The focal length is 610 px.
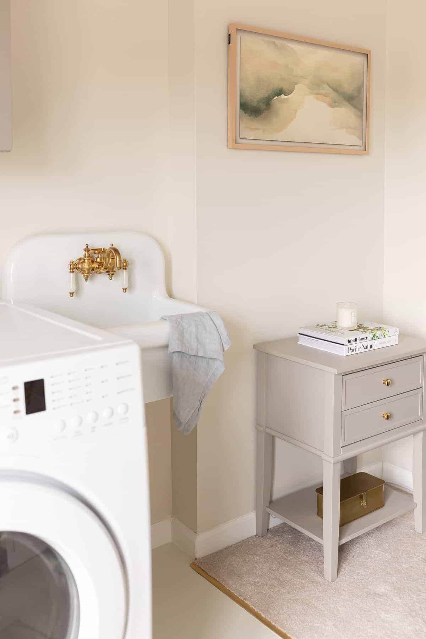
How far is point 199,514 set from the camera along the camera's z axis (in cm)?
205

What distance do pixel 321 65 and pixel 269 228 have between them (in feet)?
2.03

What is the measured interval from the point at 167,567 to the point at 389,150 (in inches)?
70.4

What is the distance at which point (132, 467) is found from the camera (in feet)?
3.69

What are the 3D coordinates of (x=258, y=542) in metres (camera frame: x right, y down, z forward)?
(0.16, 0.79, 2.16)

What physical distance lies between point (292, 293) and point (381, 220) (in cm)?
58

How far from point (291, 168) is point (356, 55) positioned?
541 millimetres

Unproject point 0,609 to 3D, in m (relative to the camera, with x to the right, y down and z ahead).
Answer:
(-0.36, 0.49, 1.02)

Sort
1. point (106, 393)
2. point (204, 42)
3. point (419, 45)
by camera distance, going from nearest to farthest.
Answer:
point (106, 393) < point (204, 42) < point (419, 45)

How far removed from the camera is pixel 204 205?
1934 mm

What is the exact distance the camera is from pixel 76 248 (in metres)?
1.81

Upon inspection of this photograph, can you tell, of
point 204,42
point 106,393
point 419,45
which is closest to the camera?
point 106,393

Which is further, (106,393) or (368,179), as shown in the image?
(368,179)

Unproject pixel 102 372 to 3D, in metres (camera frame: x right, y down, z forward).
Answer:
(-0.20, 0.09, 1.08)

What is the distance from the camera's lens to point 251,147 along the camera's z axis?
1993mm

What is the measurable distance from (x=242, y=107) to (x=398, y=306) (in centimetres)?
106

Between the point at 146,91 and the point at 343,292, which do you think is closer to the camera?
the point at 146,91

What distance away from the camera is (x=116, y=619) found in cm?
110

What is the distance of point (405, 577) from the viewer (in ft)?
6.37

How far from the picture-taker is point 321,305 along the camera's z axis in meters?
2.31

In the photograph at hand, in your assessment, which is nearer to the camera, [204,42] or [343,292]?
[204,42]

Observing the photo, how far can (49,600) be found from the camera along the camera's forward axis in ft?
3.48

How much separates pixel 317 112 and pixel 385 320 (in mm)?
905
